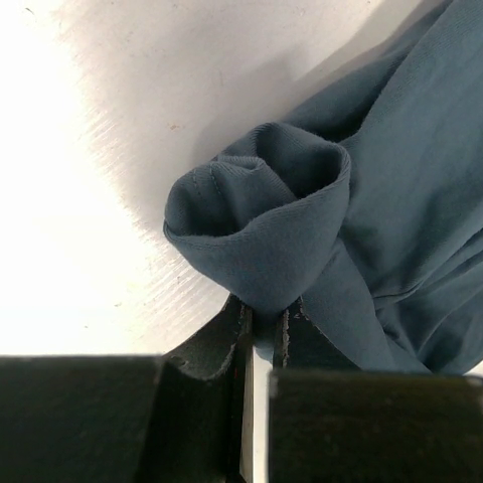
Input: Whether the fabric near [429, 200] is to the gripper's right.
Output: yes
